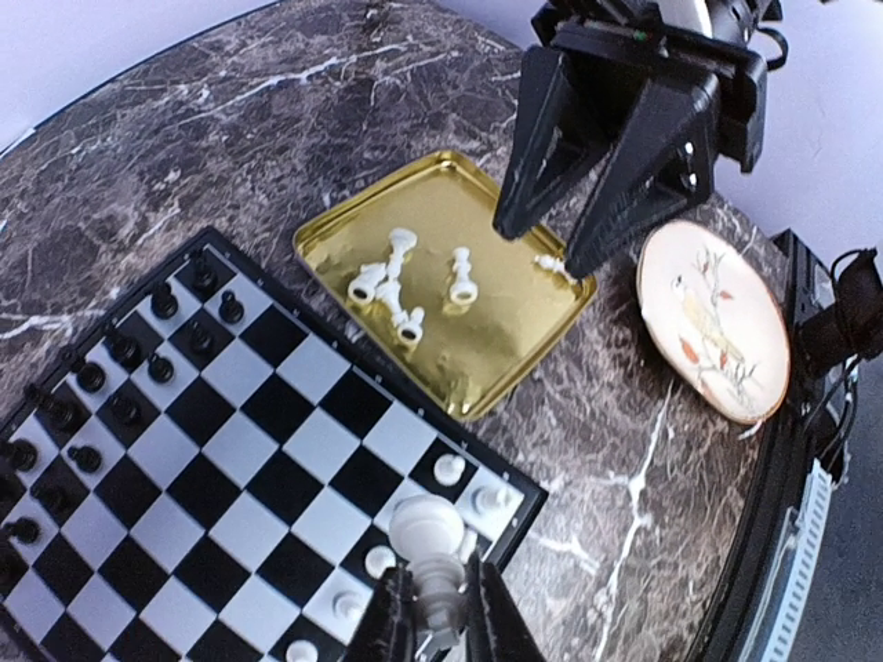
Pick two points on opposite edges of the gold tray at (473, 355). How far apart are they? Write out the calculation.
True size: about 18.1 cm
Edge pixels: (369, 188), (536, 362)
Apparent size = sqrt((536 - 369)^2 + (362 - 188)^2) = 241 px
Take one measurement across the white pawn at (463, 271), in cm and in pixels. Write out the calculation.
True size: about 4.3 cm
Edge pixels: (463, 247), (463, 305)
Apparent size = 305 - 247 = 58 px
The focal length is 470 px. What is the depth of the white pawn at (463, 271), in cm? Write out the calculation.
Distance from the camera = focal length * true size / apparent size = 470 * 4.3 / 58 = 34.8 cm
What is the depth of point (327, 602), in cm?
21.5
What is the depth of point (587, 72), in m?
0.16
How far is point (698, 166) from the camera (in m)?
0.15
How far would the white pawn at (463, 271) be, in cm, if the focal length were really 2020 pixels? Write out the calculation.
Distance from the camera = focal length * true size / apparent size = 2020 * 4.3 / 58 = 149.8 cm
